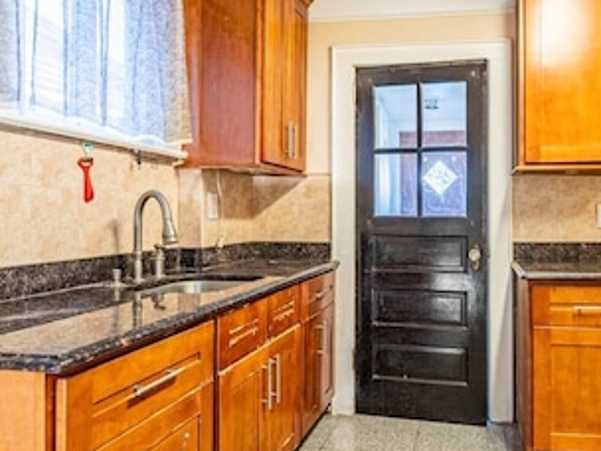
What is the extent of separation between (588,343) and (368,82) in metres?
1.88

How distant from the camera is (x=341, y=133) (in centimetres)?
341

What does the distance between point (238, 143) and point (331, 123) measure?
793 mm

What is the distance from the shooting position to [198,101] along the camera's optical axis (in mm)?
2901

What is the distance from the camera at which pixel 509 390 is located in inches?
122

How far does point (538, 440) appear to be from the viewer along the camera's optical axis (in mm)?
2449

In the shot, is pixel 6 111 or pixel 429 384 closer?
pixel 6 111

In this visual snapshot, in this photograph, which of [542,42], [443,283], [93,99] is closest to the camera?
[93,99]

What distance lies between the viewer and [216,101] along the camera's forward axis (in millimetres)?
2875

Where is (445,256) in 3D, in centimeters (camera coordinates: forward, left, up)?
(320, -84, -17)

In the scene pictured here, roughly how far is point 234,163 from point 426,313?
4.44 ft

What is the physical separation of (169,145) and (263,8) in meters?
0.78

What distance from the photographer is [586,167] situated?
268cm

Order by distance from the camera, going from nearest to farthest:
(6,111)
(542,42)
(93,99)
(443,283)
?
(6,111) → (93,99) → (542,42) → (443,283)

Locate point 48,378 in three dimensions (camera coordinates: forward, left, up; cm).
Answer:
(124, 48, -30)

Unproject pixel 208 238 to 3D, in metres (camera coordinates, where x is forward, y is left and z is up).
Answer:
(3.11, 0.44, -0.07)

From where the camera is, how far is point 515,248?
308cm

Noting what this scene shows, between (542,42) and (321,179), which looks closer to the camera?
(542,42)

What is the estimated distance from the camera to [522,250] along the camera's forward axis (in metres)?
3.07

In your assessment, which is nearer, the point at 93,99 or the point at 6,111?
the point at 6,111

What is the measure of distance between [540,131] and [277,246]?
1650 millimetres

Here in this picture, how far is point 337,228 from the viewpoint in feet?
11.2

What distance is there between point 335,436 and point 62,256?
163 cm
